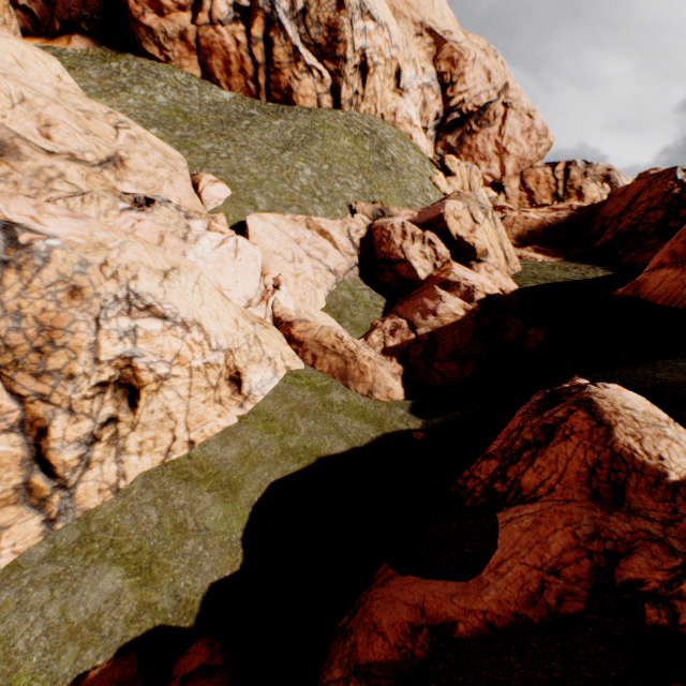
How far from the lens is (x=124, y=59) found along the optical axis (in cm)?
3612

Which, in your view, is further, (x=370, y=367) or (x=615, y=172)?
(x=615, y=172)

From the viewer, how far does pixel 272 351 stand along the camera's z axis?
16.4 meters

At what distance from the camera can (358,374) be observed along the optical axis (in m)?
17.0

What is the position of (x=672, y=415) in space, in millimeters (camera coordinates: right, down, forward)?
(8438, 1852, 8781)

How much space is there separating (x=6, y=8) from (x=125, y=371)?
39.5 m

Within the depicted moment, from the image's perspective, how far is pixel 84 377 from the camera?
9516 millimetres

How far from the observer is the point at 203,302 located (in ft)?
42.3

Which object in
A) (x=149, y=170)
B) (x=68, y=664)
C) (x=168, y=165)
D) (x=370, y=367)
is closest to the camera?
(x=68, y=664)

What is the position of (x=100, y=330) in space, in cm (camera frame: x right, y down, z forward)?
(-691, -35, 976)

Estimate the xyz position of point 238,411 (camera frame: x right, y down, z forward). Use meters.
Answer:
(-4.42, 2.88, 14.51)

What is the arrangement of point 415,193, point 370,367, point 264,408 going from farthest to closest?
point 415,193, point 370,367, point 264,408

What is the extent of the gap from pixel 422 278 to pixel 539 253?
64.2 ft

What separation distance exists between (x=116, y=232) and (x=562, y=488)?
15.3 metres

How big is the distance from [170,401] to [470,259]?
23334mm

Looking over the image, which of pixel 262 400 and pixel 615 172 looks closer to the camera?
pixel 262 400

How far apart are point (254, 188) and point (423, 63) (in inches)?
1751

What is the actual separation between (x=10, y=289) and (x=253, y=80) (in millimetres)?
41008

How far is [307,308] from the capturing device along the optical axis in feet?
66.8

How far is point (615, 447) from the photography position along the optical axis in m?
7.48

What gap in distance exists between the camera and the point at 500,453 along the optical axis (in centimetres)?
1009

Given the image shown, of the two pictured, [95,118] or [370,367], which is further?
[95,118]

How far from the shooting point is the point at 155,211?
50.5ft
